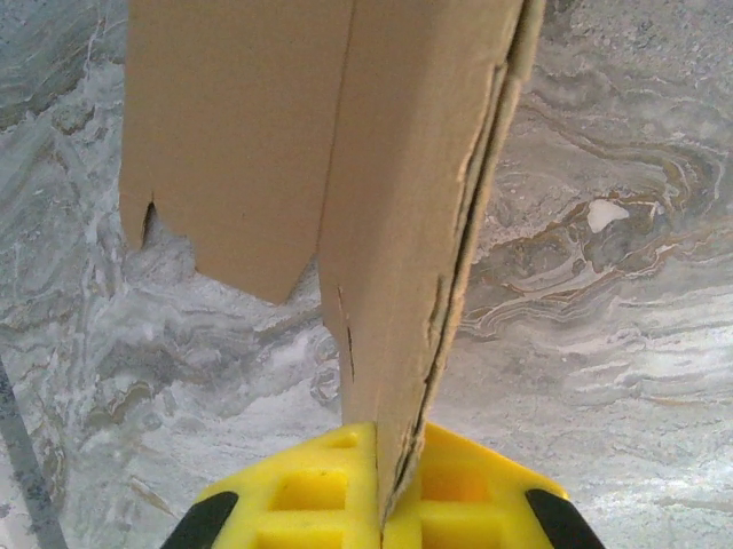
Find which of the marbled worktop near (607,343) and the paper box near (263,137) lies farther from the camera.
The paper box.
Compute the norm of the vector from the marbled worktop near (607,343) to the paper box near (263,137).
269 mm.
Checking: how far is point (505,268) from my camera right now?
282 mm.
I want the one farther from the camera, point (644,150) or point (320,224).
Point (320,224).
